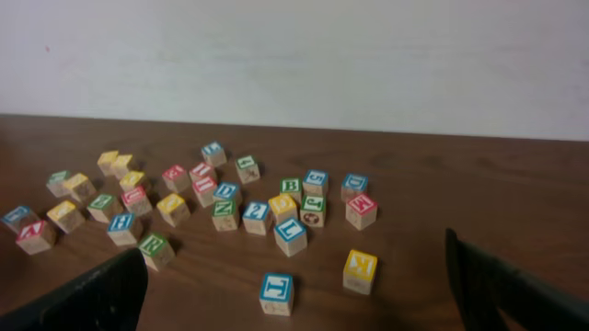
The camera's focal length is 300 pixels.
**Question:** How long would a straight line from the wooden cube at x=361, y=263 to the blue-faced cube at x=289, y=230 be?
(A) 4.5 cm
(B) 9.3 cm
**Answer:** B

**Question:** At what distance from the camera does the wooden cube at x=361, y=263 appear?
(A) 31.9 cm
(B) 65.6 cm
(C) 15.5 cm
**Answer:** A

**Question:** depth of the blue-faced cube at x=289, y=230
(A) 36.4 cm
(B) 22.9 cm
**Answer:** A

